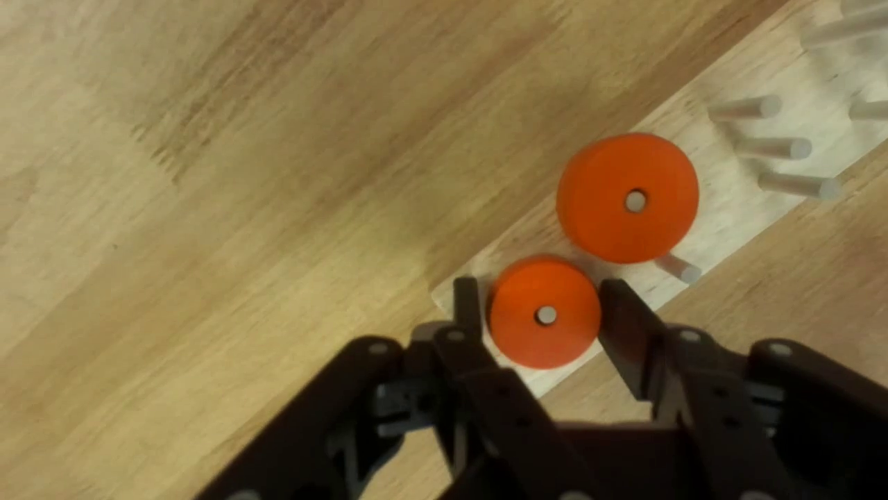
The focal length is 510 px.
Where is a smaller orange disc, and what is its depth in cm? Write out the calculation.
Position in the image: (544, 347)
Edge pixels: (534, 257), (552, 368)
Apparent size = sqrt((552 - 534)^2 + (368 - 257)^2) = 112 px
Physical size ≈ 3.6 cm
Depth = focal length * physical size / apparent size = 510 * 3.6 / 112 = 16.4 cm
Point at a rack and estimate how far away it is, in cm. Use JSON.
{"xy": [721, 209], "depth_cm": 17.2}
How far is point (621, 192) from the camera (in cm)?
14.9
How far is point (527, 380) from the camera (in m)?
0.184
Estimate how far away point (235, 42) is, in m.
0.164
